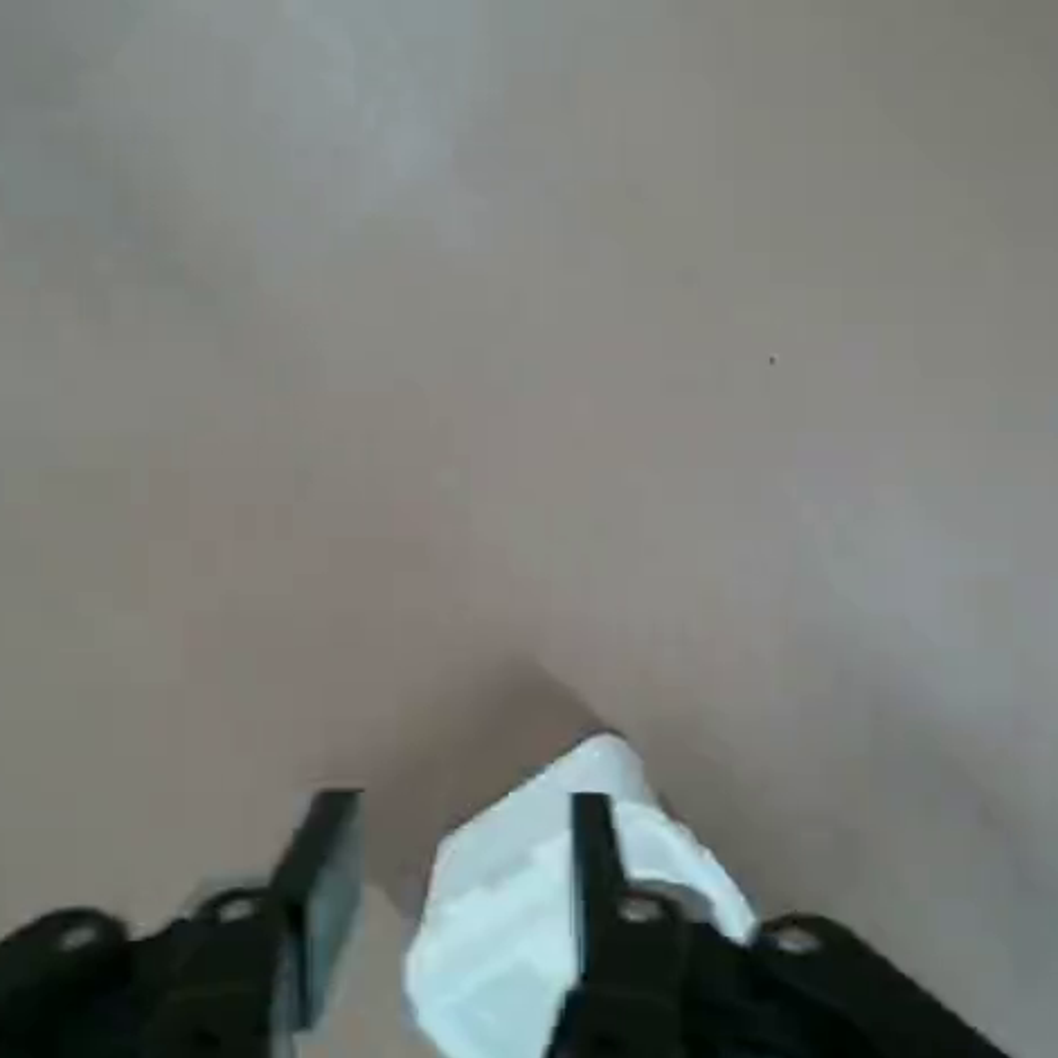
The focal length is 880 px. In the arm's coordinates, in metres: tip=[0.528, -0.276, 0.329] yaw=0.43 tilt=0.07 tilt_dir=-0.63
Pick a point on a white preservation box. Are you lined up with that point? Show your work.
White preservation box: pixel (491, 966)
Where the gripper would land: (486, 531)
Gap right in the image ≈ 0.001 m
Gap up in the image ≈ -0.178 m
Image right, in the arm's axes = (cos(yaw), sin(yaw)) = (cos(0.43), sin(0.43)) = (0.909, 0.417)
Image up, in the arm's axes = (-sin(yaw), cos(yaw)) = (-0.417, 0.909)
Move = gap right × image right + gap up × image up = 0.001 × (0.909, 0.417) + (-0.178) × (-0.417, 0.909) = (0.075, -0.161) m
Goal = tip + move = (0.528, -0.276) + (0.075, -0.161) = (0.603, -0.437) m
Distance to move = √(0.075² + (-0.161)²) = 0.178 m
Lined up (within 0.02 m)? 0.178 ≥ 0.02, so no
